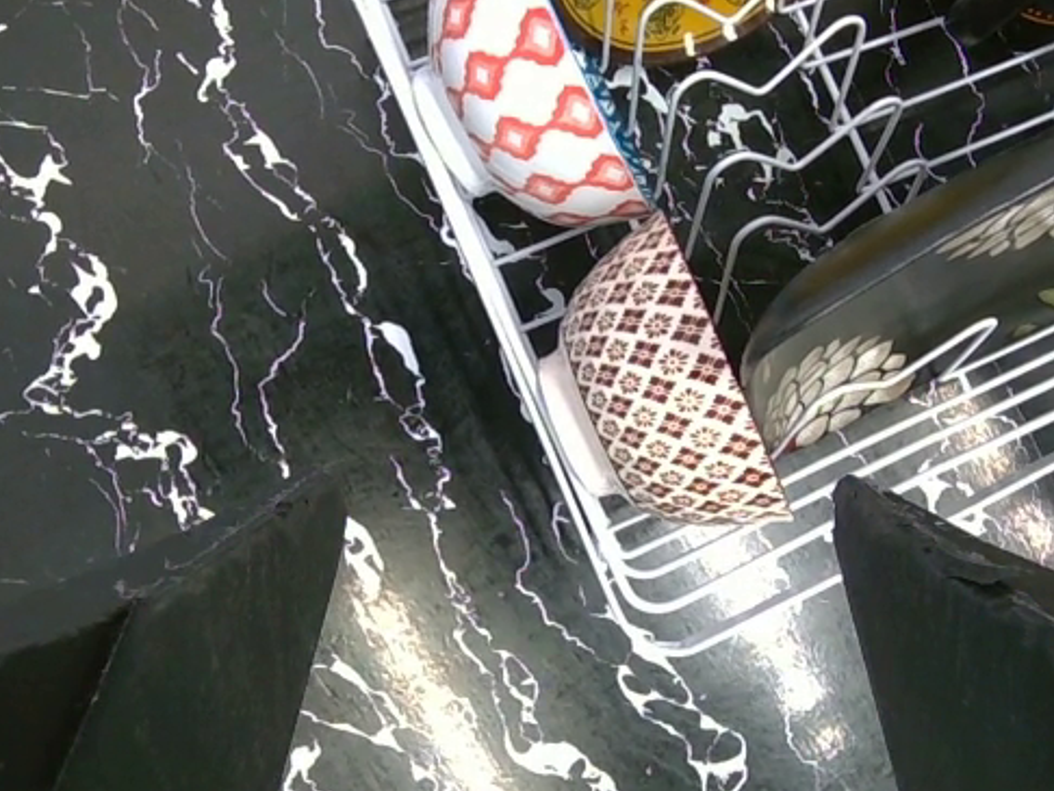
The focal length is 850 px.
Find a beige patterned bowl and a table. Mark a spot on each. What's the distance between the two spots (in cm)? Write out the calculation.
Beige patterned bowl: at (675, 399), depth ≈ 25.0 cm
Table: at (144, 269), depth ≈ 34.8 cm
Offset in the image plane ≈ 21.8 cm
Depth offset = 34.8 − 25.0 = 9.8 cm
Straight-line distance = √(offset in the image plane² + depth offset²) = √(21.8² + 9.8²) = 23.9 cm
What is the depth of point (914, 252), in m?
0.200
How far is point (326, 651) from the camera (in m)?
0.352
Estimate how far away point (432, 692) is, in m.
0.357
